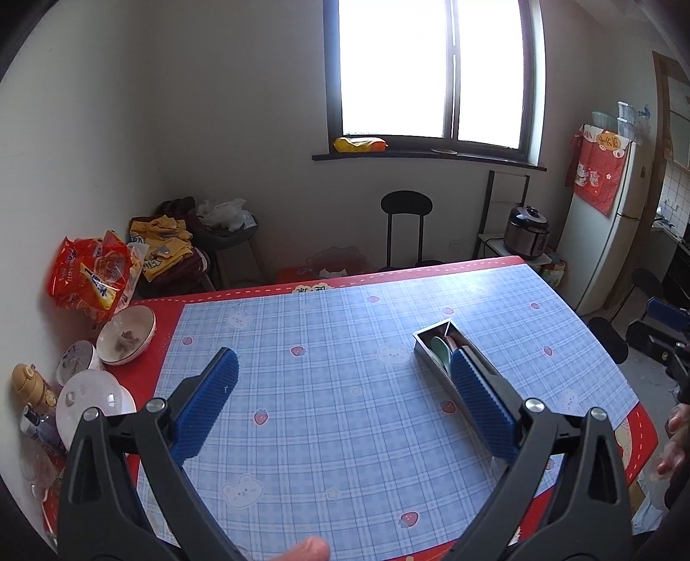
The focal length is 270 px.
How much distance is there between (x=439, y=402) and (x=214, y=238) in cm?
97.5

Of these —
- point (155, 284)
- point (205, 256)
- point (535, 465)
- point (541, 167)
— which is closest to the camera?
point (535, 465)

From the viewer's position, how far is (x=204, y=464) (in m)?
0.310

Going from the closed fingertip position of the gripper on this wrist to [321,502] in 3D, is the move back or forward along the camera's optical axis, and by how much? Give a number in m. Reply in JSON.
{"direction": "forward", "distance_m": 0.150}

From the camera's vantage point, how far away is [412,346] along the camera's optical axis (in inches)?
20.58

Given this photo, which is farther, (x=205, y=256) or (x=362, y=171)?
(x=362, y=171)

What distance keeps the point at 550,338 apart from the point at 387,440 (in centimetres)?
46.4

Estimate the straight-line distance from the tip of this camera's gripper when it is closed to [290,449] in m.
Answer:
0.336

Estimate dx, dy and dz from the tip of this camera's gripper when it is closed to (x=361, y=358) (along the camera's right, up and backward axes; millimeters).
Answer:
(33, -124, -372)

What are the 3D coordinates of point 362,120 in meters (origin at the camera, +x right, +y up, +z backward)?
(0.092, 0.825, -1.226)

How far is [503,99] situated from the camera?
1.225 m

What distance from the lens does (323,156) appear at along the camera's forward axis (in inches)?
46.07

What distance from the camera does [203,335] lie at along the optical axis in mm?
548

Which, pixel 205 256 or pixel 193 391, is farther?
pixel 205 256

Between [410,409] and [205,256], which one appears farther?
[205,256]

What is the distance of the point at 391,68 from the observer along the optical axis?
106.7 centimetres

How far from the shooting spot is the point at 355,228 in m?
1.420

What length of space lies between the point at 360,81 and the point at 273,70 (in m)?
0.447

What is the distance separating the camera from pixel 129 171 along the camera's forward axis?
0.739 m

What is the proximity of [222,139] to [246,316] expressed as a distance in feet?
3.040

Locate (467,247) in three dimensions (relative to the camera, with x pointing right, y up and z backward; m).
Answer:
(0.821, 0.201, -1.651)

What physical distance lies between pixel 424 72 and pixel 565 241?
1.586 metres

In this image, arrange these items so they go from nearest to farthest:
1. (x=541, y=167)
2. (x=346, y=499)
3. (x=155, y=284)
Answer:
(x=346, y=499), (x=155, y=284), (x=541, y=167)

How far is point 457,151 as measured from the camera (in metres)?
1.374

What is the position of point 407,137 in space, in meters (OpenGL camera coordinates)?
(0.344, 0.775, -1.297)

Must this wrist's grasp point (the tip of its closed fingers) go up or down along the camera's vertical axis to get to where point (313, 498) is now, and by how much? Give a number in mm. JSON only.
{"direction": "down", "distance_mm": 285}

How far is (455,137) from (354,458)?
5.323 ft
